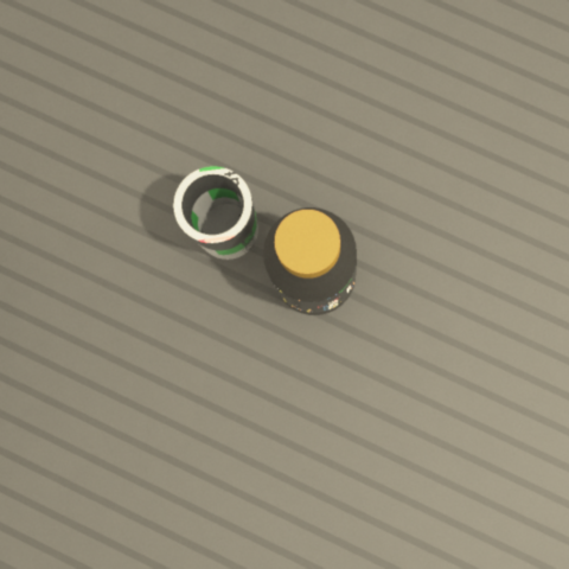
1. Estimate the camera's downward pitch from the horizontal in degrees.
81 degrees
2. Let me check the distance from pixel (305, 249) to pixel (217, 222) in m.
0.11 meters
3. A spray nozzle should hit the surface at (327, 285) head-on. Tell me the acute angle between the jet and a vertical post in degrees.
62 degrees
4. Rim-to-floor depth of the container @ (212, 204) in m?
0.06 meters
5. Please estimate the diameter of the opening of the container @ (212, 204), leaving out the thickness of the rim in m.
0.03 meters
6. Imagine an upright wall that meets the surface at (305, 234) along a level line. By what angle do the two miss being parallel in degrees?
90 degrees
